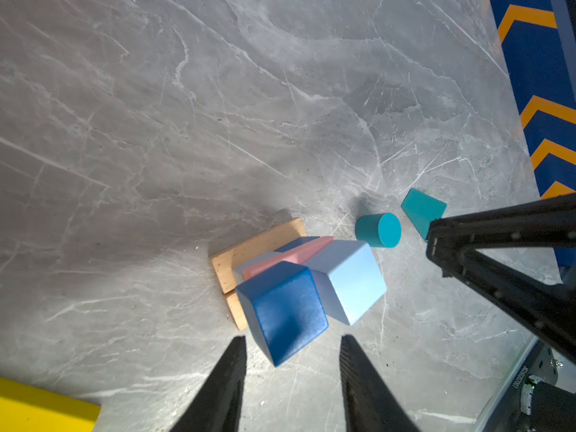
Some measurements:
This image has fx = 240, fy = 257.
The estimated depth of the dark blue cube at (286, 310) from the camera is 10.6 cm.
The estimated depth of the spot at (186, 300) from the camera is 17.1 cm.
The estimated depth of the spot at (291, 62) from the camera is 22.0 cm.
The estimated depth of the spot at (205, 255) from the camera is 17.8 cm.
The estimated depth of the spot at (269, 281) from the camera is 11.3 cm.
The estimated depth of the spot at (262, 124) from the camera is 20.4 cm.
